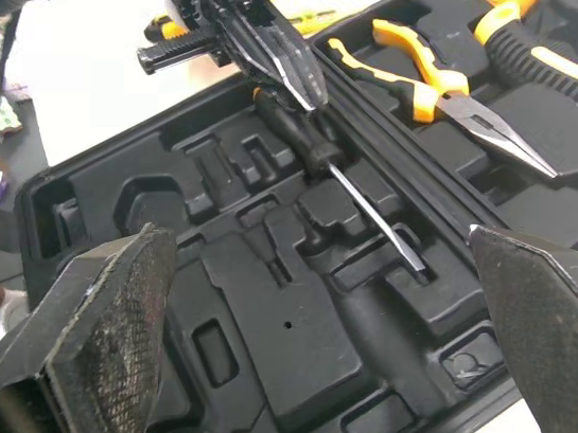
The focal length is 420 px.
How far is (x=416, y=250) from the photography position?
0.621 feet

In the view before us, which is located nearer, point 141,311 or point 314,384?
point 141,311

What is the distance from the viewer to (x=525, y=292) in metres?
0.077

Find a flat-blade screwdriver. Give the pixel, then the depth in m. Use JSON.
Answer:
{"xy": [311, 149], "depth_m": 0.226}

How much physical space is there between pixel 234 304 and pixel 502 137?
0.153 metres

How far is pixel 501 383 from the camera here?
143mm

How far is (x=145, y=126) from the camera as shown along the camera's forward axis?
261 millimetres

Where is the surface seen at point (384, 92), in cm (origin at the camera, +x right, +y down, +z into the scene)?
(5.6, -7.2, 24.0)

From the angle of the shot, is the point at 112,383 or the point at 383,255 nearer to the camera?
the point at 112,383

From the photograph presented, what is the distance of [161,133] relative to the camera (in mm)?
262

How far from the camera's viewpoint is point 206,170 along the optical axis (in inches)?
9.69

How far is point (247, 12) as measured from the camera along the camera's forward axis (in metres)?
0.235

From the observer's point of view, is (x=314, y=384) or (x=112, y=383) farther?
(x=314, y=384)

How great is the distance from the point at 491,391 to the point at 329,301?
0.070 meters

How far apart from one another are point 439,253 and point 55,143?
0.927 ft

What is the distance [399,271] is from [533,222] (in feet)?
0.210

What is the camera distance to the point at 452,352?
0.537 feet

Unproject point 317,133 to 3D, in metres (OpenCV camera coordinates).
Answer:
(0.016, -0.046, 0.233)
